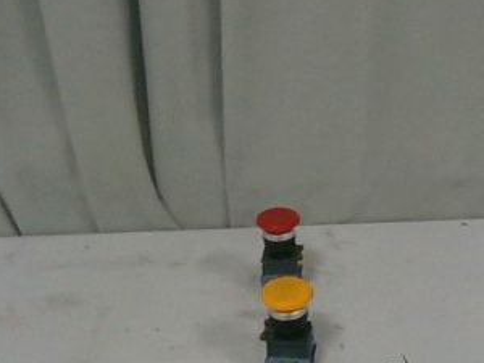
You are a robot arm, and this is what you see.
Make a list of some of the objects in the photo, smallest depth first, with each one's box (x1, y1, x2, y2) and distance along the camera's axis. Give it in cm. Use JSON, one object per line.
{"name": "yellow push button", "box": [261, 276, 313, 315], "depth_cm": 45.8}
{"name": "red push button", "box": [257, 207, 300, 236], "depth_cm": 55.3}

